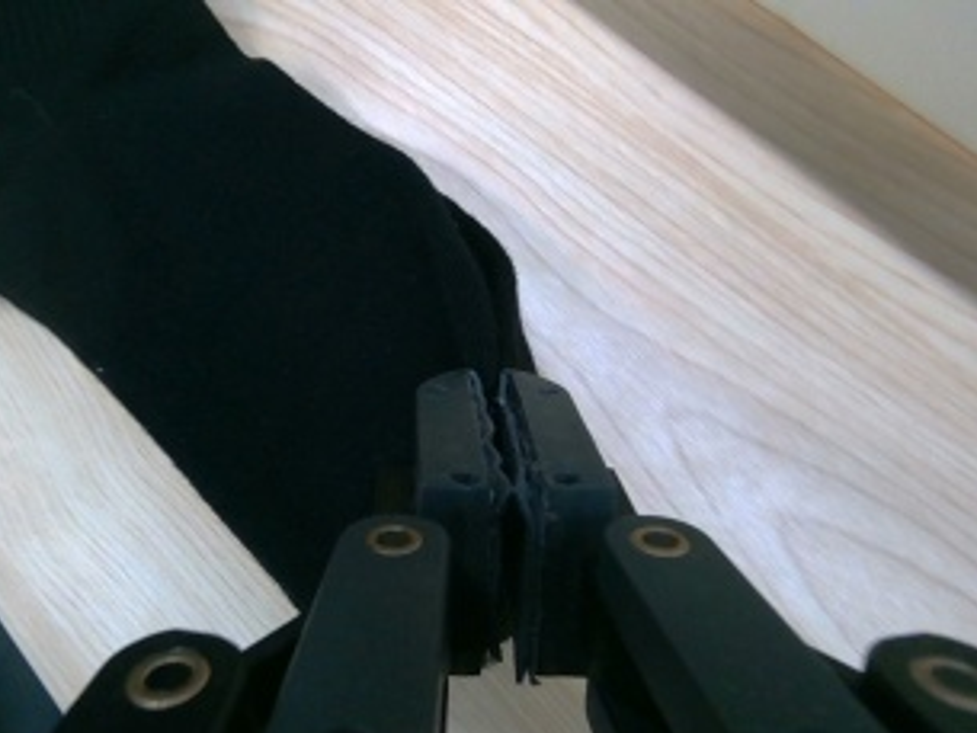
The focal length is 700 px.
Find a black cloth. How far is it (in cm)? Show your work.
Pixel: (251, 267)
Endpoints: (65, 340), (297, 88)
Size in pixels = √((297 − 65)² + (340 − 88)²) = 343 px
Actual size ≈ 7.8 cm
Depth = focal length × actual size / size in pixels = 700 × 7.8 / 343 = 15.9 cm
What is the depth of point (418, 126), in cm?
16.1
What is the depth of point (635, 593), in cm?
6.1
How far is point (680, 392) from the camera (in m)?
0.14
